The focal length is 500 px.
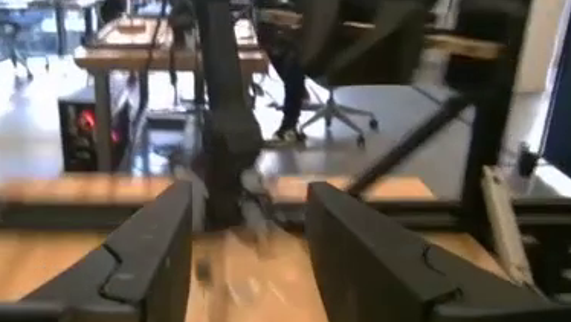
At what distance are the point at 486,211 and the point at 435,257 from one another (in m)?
0.735

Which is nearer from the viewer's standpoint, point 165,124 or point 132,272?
point 132,272

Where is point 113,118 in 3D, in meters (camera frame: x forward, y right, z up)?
(2.212, -0.802, 0.198)

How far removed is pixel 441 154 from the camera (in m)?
3.115

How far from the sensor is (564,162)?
3.063 metres

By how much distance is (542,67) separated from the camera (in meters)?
4.282

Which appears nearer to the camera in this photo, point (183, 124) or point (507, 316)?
point (507, 316)

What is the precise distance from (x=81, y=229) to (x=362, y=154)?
2580 millimetres

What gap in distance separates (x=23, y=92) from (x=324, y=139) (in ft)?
8.334

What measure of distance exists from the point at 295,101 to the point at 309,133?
0.312 meters

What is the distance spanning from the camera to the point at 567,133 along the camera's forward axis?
9.960ft

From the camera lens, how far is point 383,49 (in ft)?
1.103

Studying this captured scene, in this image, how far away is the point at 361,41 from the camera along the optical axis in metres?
0.339

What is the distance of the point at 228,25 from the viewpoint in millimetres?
645

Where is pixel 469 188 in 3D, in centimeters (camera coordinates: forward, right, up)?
(76.2, 25.8, -3.7)

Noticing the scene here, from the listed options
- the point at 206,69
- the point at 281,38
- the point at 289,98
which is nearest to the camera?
the point at 281,38

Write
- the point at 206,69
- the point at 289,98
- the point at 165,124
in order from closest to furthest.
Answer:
the point at 206,69 → the point at 165,124 → the point at 289,98

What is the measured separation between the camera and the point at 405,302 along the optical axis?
0.230 feet

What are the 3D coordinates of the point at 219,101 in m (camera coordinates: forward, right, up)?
(0.661, -0.091, 0.081)

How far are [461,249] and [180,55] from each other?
4.484 ft

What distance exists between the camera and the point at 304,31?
35.6 cm

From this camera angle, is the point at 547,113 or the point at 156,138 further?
the point at 547,113

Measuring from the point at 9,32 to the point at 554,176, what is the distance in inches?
157.94
